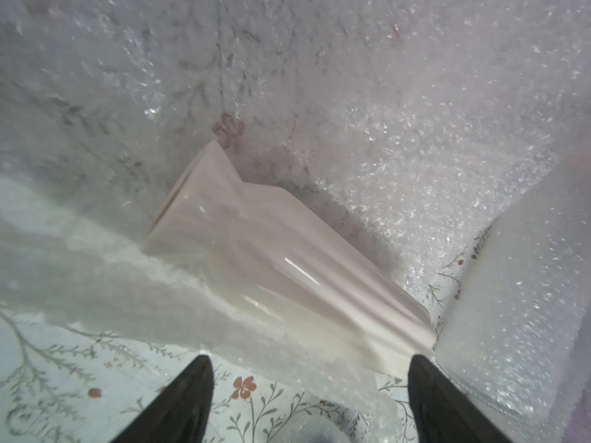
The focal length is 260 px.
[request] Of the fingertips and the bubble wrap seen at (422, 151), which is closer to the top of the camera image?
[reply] The bubble wrap seen at (422, 151).
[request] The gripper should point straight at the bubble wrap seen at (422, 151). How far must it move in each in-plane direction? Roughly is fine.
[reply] 8 centimetres to the right, 4 centimetres up.
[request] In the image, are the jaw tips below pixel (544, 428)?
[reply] No.
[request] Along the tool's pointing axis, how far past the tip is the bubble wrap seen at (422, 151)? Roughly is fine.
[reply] Roughly 14 centimetres.
